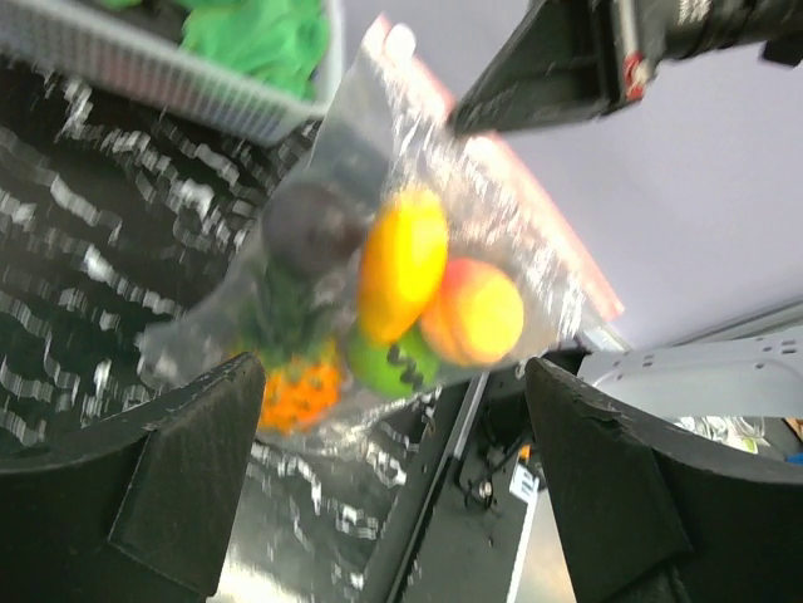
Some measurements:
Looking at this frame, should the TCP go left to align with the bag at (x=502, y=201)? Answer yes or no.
No

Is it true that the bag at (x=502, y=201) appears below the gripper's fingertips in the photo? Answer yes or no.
No

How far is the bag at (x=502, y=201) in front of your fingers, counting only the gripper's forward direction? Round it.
Around 6 in

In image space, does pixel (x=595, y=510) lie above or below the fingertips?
Below

